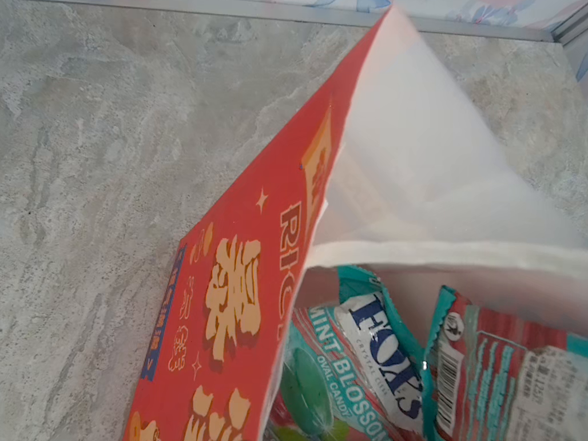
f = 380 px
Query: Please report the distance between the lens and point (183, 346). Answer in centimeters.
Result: 18.1cm
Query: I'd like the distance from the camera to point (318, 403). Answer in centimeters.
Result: 22.2cm
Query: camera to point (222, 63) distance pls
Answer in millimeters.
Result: 415mm
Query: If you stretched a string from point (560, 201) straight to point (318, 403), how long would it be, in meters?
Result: 0.552m
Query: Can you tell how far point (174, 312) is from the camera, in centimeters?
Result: 23.2cm
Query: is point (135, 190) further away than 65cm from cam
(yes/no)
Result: No
